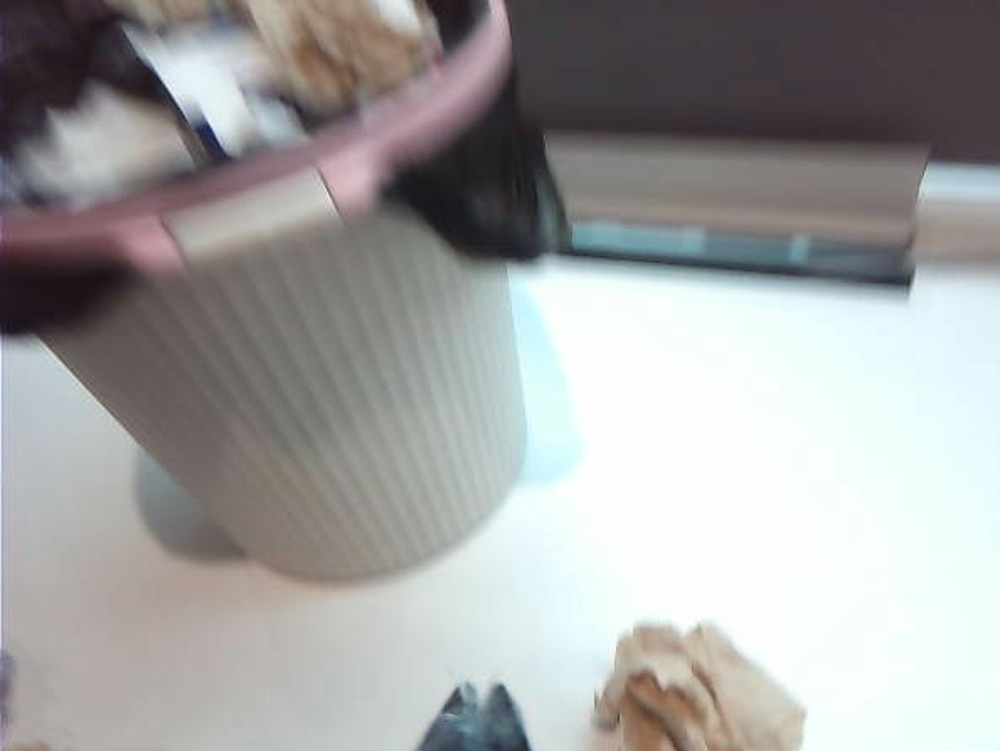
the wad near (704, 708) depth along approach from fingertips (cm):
14
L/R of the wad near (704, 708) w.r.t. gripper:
right
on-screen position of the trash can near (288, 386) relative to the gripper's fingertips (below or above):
above
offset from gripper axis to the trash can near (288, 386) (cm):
left: 9, down: 7
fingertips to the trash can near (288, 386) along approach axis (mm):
189
